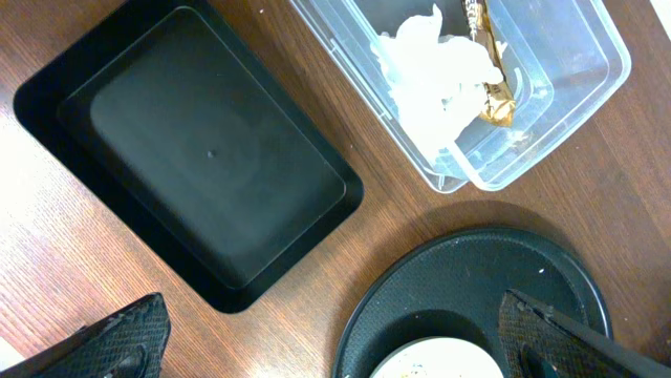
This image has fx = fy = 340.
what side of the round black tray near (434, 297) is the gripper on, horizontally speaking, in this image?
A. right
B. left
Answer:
B
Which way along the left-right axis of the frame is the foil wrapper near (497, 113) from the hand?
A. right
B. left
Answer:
A
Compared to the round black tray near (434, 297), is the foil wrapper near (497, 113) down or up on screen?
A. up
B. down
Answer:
A
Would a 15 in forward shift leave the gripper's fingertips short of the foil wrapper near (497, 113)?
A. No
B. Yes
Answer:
A
